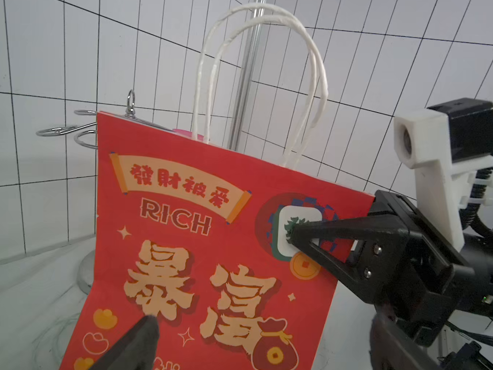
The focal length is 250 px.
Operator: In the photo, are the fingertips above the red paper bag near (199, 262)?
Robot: No.
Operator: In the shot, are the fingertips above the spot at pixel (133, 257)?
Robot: No.
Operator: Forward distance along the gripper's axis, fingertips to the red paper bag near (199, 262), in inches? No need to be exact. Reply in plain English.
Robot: In the gripper's forward direction, the gap from the tips to the red paper bag near (199, 262) measures 4 inches.
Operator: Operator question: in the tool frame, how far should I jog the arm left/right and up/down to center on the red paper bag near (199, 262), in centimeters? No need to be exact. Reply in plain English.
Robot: To line the gripper up with the red paper bag near (199, 262) in its own frame, it should move 5 centimeters to the left and 7 centimeters down.
